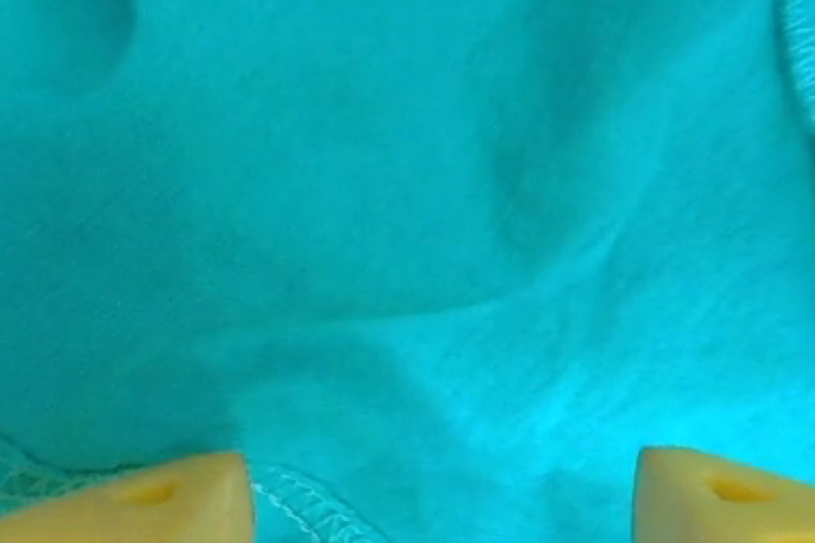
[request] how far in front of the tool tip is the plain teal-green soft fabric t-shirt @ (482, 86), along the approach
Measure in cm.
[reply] 3.8 cm.
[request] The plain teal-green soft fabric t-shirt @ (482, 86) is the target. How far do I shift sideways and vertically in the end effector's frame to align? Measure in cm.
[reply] Right: 0.6 cm, up: 3.4 cm.
